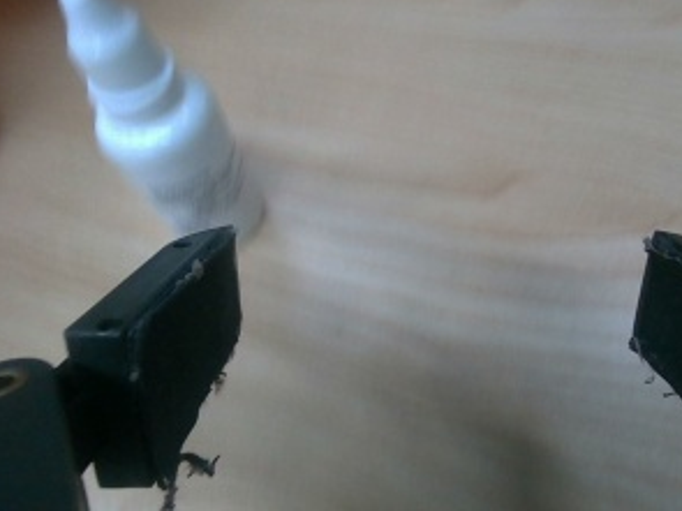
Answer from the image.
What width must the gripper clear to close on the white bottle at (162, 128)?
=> Around 2.7cm
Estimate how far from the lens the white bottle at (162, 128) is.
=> Around 11.8cm
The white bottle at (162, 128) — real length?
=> Around 7.3cm
